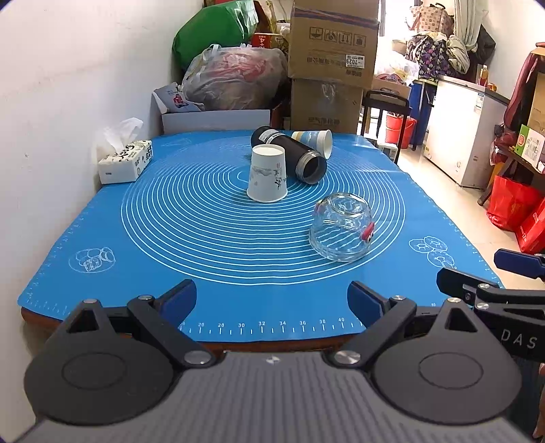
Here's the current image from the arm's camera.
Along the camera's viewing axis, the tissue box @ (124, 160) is 43.3 cm out.
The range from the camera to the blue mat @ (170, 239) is 32.5 cm.
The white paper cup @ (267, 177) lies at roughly 38.7 cm from the camera.
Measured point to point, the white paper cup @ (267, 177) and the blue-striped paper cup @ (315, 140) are 21.9 cm apart.
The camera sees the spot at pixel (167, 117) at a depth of 73.8 cm.
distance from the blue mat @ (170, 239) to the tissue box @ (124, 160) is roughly 24.0 cm
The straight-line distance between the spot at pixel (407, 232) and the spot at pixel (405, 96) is 71.1 cm.
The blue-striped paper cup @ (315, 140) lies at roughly 54.3 cm from the camera.
